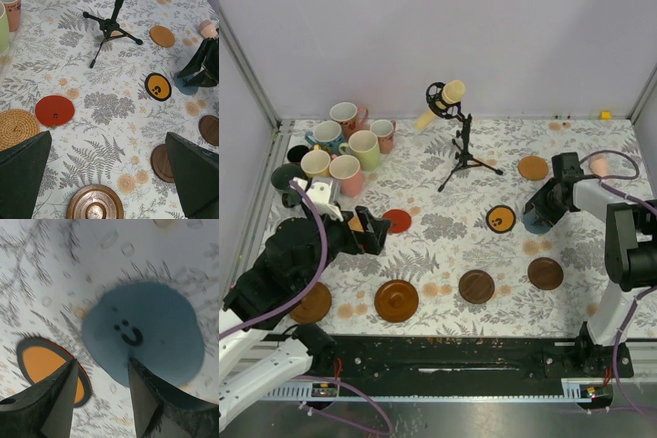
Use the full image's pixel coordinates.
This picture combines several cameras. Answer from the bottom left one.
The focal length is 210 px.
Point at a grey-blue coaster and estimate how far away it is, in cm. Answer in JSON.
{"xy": [143, 332], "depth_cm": 13.5}
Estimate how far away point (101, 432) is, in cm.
23.9
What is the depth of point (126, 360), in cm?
15.6
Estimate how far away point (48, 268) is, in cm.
13.4
